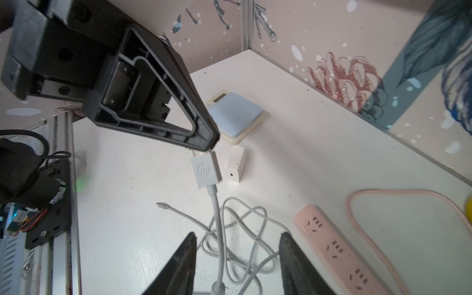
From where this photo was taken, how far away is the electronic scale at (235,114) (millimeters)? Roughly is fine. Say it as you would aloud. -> four hundred fifty-five millimetres
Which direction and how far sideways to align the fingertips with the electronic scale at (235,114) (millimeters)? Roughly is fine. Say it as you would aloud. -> left nine millimetres
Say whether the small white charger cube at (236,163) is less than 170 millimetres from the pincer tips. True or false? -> false
